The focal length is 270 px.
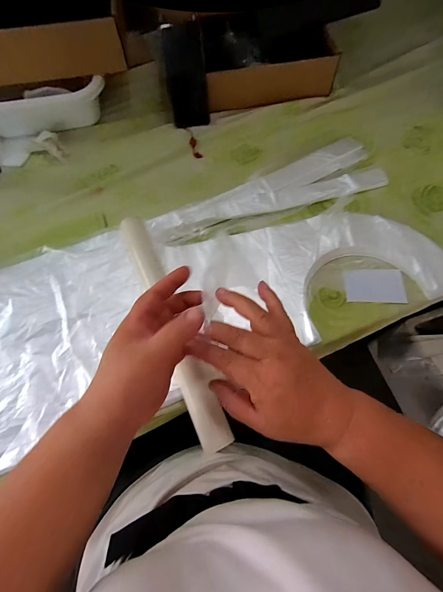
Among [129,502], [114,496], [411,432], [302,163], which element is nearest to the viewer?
[411,432]

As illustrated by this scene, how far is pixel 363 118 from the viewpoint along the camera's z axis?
0.58m

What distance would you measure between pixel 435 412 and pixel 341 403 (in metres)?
0.70

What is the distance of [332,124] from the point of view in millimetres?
580

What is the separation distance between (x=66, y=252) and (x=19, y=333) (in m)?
0.15

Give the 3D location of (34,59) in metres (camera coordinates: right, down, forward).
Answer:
(-0.354, -0.447, 0.515)

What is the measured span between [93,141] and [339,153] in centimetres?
52.4

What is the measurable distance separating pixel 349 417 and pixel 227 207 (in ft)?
1.24

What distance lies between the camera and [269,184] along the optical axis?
0.52 meters

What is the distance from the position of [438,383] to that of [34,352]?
3.042ft

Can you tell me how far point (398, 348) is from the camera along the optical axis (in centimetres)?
82.8

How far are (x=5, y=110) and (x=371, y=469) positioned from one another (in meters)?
0.84

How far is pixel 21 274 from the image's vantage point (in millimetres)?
453

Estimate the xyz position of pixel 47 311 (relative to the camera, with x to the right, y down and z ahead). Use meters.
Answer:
(-0.272, 0.024, 0.426)

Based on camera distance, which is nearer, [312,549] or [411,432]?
[312,549]

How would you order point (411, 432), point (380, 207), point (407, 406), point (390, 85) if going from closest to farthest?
point (411, 432)
point (380, 207)
point (390, 85)
point (407, 406)

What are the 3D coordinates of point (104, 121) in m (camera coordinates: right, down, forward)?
(-0.272, -0.403, 0.632)

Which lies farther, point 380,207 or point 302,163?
point 302,163

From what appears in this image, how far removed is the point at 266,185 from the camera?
1.692 feet

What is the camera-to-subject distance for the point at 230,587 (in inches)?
7.23

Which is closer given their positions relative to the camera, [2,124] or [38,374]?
[38,374]

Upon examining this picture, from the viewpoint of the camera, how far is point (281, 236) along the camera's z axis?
0.46 m

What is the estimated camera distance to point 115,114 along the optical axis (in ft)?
2.10
